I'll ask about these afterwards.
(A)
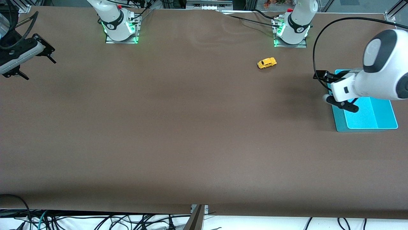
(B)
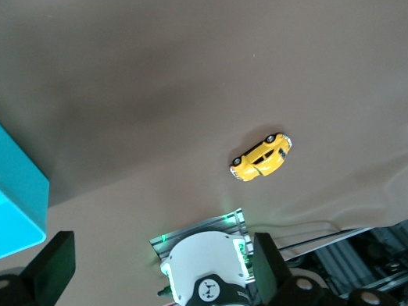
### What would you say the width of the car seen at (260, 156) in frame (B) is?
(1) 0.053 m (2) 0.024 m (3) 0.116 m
(1)

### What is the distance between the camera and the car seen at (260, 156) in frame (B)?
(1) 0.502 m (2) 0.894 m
(1)

